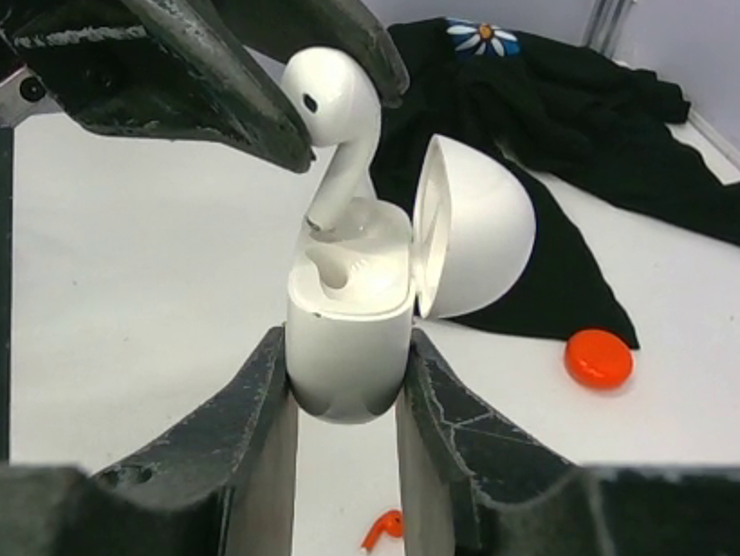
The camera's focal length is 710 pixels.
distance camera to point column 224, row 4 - 5.4 in
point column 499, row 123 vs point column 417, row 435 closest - point column 417, row 435
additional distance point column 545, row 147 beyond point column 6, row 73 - 20.5 in
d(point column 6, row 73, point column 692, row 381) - 20.2 in
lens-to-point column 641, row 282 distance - 23.8 in
